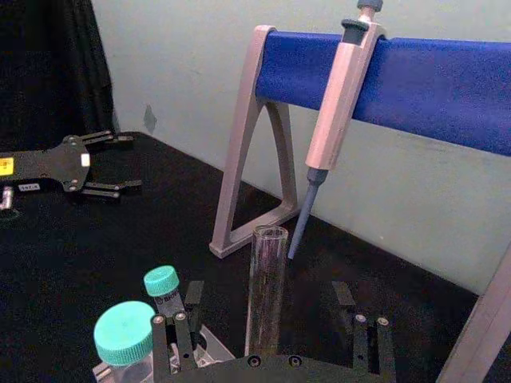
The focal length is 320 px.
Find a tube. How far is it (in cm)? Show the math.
Position in the image: (267, 271)
Edge pixels: (248, 295), (281, 297)
Size in the image = √((281 − 248)² + (297 − 295)²) = 33 px
True size ≈ 1.7 cm
Distance = focal length × true size / size in the image = 320 × 1.7 / 33 = 16.5 cm
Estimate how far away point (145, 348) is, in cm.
17.4
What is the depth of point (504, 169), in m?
0.31
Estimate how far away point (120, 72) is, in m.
0.82
